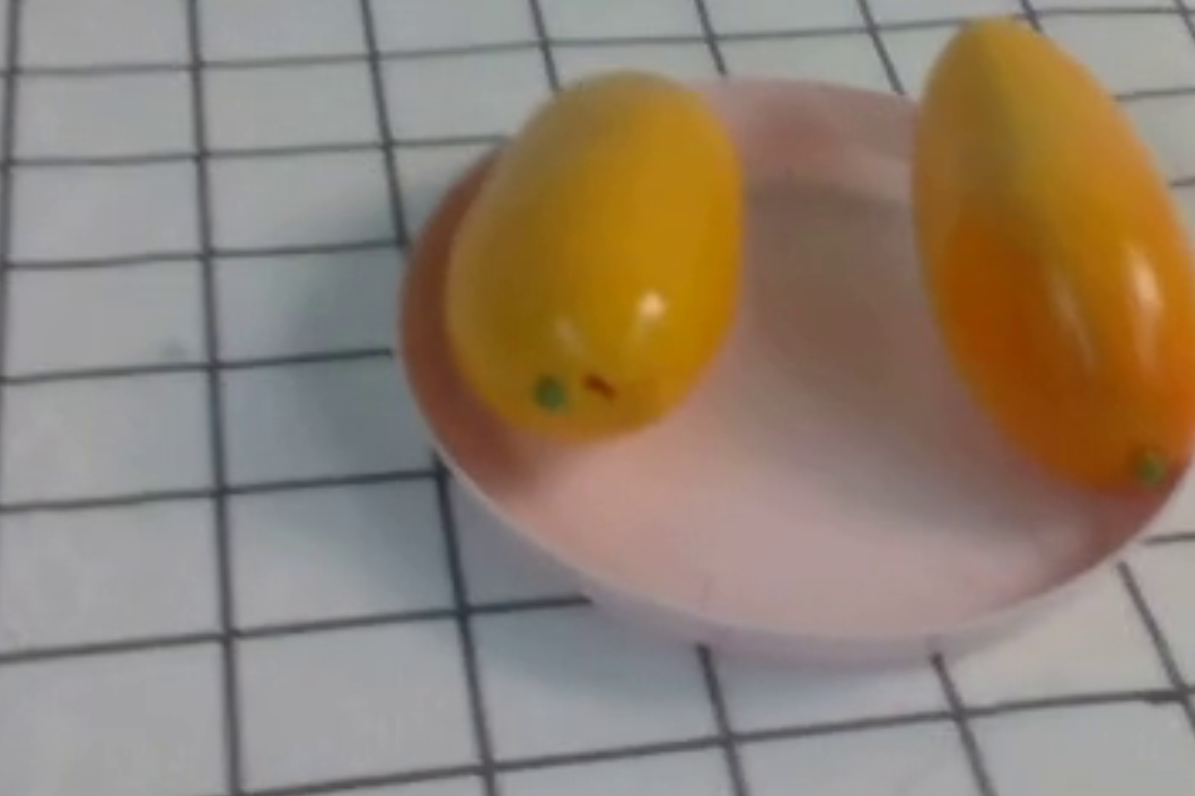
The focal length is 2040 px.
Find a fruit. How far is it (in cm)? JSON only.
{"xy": [1068, 289], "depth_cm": 42.8}
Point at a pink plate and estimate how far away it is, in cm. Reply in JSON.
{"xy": [827, 509], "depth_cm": 44.8}
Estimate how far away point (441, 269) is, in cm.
47.1
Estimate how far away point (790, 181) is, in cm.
52.8
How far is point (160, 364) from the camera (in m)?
0.474
